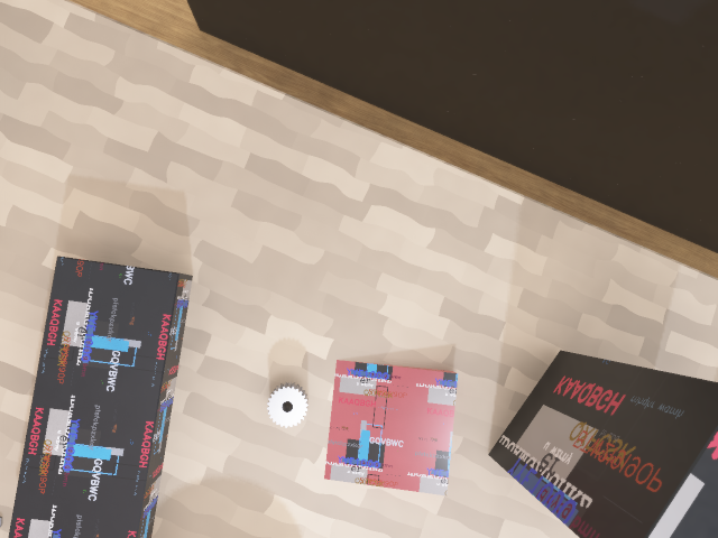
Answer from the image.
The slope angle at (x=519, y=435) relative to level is 90°.
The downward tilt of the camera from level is 85°.
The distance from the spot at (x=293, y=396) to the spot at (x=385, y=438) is 6.9 cm.
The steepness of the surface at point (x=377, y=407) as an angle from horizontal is 10°.
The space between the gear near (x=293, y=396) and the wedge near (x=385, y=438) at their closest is 1.6 cm.
